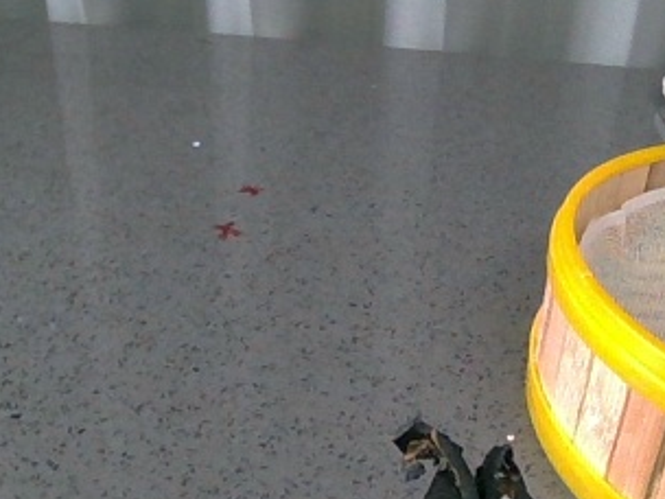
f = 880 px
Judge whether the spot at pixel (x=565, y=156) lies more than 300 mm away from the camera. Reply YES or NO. YES
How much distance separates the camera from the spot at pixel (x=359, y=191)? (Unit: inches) 18.9 in
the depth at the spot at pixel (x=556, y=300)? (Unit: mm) 280 mm
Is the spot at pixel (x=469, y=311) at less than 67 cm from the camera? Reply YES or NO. YES
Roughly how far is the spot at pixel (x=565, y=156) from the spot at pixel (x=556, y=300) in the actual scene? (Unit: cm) 28.0 cm
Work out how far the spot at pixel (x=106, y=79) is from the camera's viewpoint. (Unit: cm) 64.2 cm
